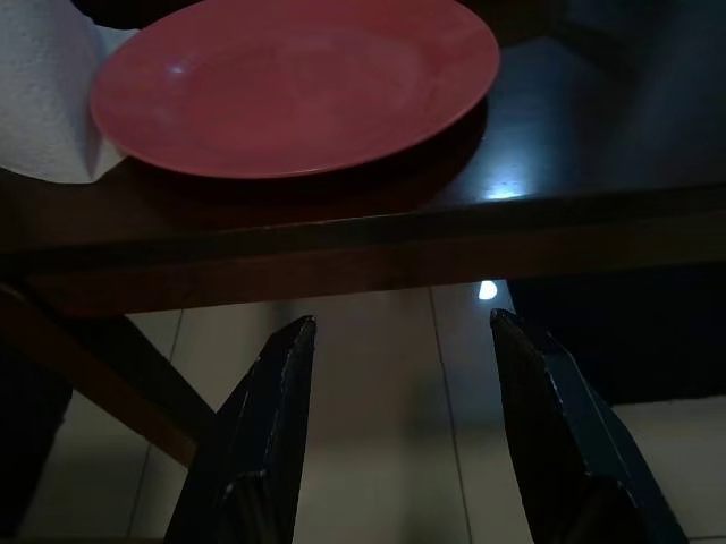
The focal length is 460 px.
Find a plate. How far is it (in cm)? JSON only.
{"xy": [233, 87], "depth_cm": 27.1}
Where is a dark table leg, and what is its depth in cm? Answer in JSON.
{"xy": [104, 357], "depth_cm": 28.8}
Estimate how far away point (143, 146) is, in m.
0.212
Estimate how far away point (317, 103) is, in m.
0.257
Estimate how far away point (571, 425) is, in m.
0.070
